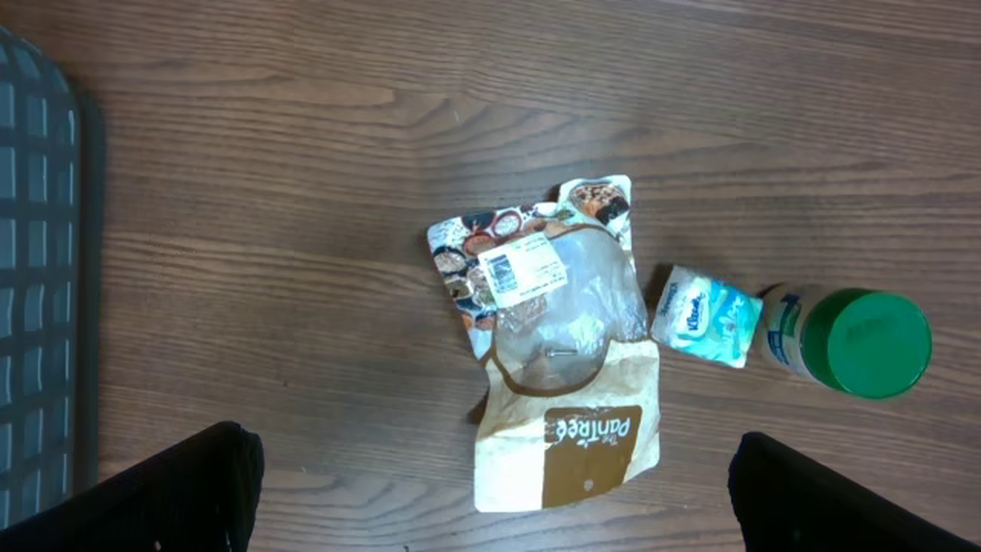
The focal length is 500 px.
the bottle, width 6.2 centimetres
